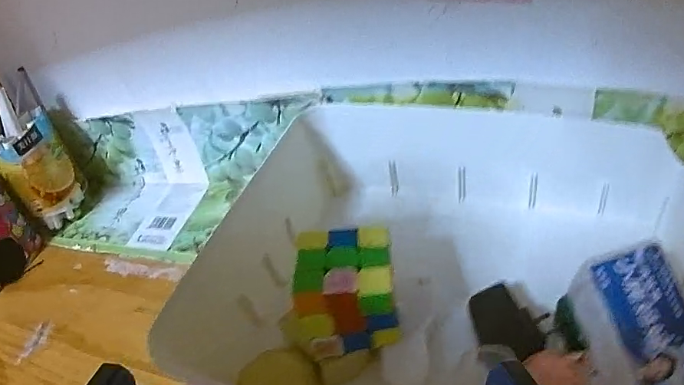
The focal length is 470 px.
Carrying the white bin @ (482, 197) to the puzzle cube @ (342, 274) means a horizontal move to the left in the frame.
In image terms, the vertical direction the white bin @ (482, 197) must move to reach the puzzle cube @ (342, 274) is down.
